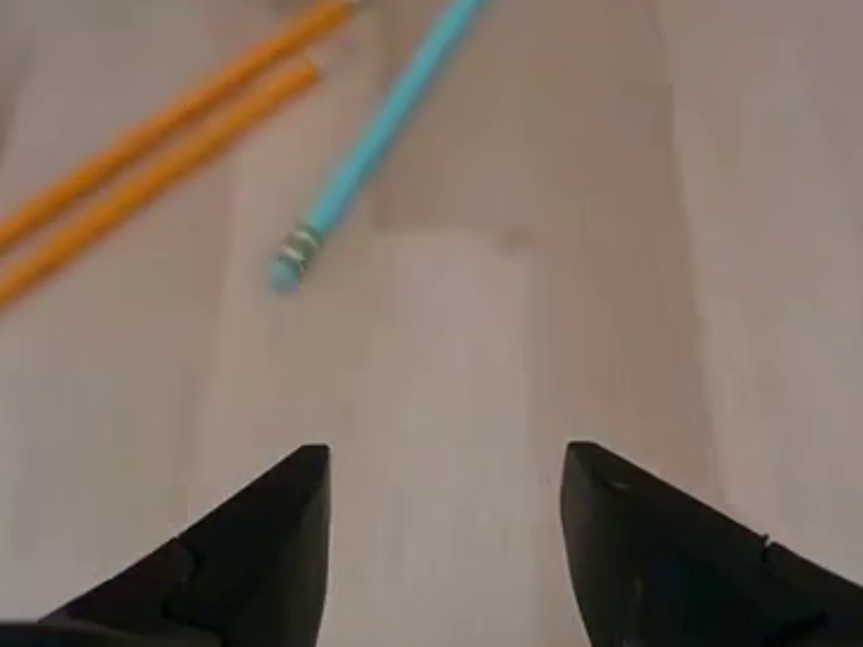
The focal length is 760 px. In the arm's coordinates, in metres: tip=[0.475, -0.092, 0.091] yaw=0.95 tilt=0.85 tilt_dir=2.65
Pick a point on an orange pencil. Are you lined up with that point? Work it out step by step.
Orange pencil: at (331, 12)
Where the gripper would land if lowered vertically: (477, 597)
Gap right in the picture ≈ -0.041 m
Gap up in the picture ≈ 0.203 m
Picture right, in the arm's axes = (cos(yaw), sin(yaw)) = (cos(0.95), sin(0.95)) = (0.582, 0.813)
Picture up, in the arm's axes = (-sin(yaw), cos(yaw)) = (-0.813, 0.582)
Move = gap right * picture right + gap up * picture up = -0.041 * (0.582, 0.813) + 0.203 * (-0.813, 0.582) = (-0.189, 0.085) m
New position = tip + move = (0.475, -0.092) + (-0.189, 0.085) = (0.286, -0.007) m
Length of the move = sqrt((-0.189)^2 + 0.085^2) = 0.207 m
Lined up (within 0.02 m)? 0.207 >= 0.02, so no
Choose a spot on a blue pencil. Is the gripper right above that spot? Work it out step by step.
Blue pencil: at (336, 202)
Where the gripper would land if lowered vertically: (477, 597)
Gap right in the picture ≈ -0.037 m
Gap up in the picture ≈ 0.119 m
Picture right, in the arm's axes = (cos(yaw), sin(yaw)) = (cos(0.95), sin(0.95)) = (0.582, 0.813)
Picture up, in the arm's axes = (-sin(yaw), cos(yaw)) = (-0.813, 0.582)
Move = gap right * picture right + gap up * picture up = -0.037 * (0.582, 0.813) + 0.119 * (-0.813, 0.582) = (-0.118, 0.039) m
New position = tip + move = (0.475, -0.092) + (-0.118, 0.039) = (0.357, -0.053) m
Length of the move = sqrt((-0.118)^2 + 0.039^2) = 0.124 m
Lined up (within 0.02 m)? 0.124 >= 0.02, so no
